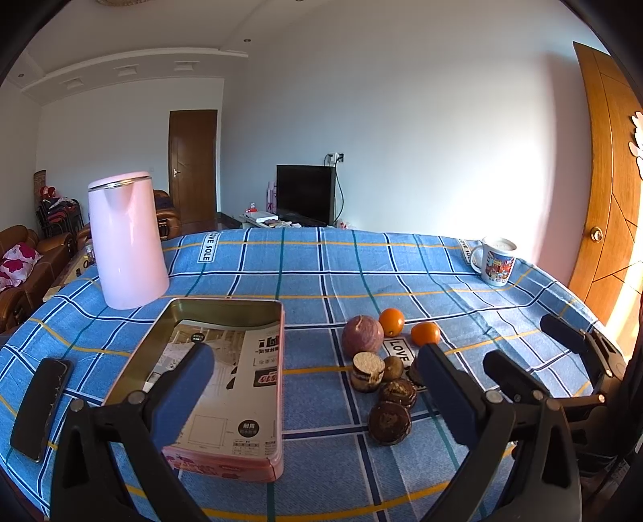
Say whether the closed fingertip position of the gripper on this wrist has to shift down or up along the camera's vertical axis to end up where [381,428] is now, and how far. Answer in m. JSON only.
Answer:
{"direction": "down", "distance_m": 0.091}

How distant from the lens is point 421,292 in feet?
1.374

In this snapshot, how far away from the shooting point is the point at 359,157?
1.594 metres

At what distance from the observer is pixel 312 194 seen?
5.971 ft

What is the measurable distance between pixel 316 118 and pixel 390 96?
77.9 centimetres

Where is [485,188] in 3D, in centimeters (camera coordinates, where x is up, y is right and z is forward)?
(45.2, 89.7, 100.4)

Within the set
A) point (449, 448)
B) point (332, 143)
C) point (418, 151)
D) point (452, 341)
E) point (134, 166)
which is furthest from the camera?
point (134, 166)

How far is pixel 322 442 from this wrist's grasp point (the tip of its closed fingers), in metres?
0.114

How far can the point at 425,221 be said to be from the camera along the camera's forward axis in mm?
1343

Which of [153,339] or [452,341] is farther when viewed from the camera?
[452,341]

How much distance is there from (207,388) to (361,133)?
69.64 inches

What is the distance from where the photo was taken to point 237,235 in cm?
50.4

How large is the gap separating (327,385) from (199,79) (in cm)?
487.5

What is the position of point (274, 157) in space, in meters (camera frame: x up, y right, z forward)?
(1.283, -0.434, 2.447)

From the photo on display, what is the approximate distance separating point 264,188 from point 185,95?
259.1cm

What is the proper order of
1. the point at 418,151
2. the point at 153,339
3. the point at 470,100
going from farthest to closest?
the point at 418,151, the point at 470,100, the point at 153,339

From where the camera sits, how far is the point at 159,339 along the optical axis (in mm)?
240

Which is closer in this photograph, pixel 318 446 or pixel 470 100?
pixel 318 446

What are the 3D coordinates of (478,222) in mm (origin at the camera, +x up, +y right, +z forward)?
(284, 883, 1088)

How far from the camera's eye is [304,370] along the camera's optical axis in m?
0.251

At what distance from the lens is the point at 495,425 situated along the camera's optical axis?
47 mm

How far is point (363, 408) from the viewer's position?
20.6cm

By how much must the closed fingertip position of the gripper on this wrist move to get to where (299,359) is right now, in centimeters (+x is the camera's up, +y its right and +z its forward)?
(-6.2, -1.7, 13.7)

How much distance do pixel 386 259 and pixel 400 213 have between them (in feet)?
3.624

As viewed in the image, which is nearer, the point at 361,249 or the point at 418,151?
the point at 361,249

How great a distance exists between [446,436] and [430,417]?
28 millimetres

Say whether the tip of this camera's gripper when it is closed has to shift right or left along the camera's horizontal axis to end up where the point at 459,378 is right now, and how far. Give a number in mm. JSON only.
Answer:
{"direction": "right", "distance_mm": 54}
